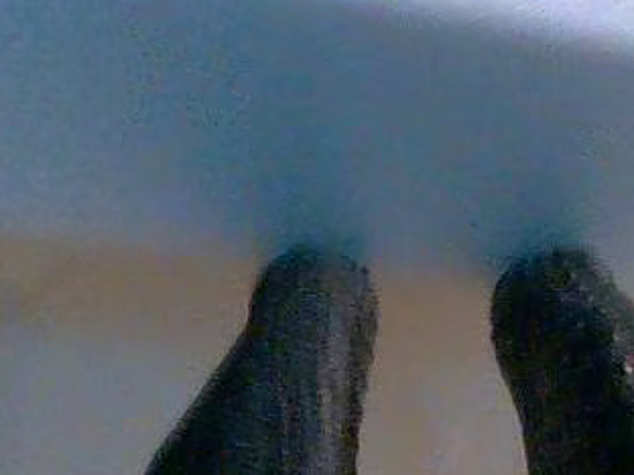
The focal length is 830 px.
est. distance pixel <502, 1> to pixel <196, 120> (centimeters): 3.3
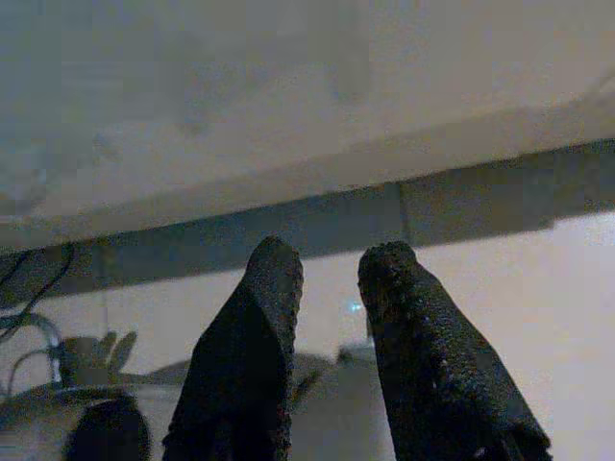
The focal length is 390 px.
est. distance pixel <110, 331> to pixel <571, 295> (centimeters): 78.3
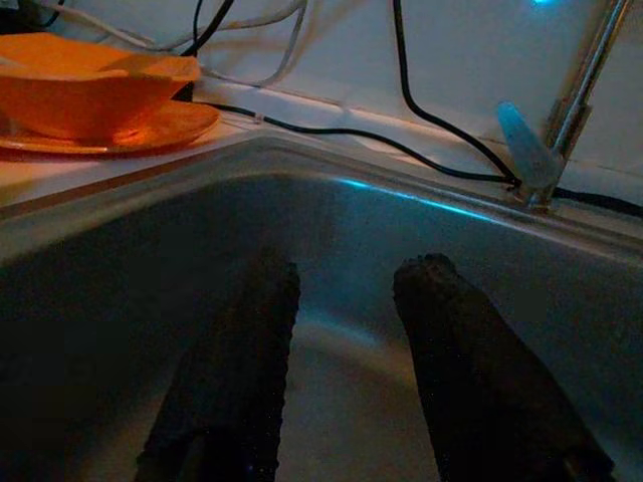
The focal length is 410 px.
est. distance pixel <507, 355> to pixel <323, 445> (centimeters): 29.5
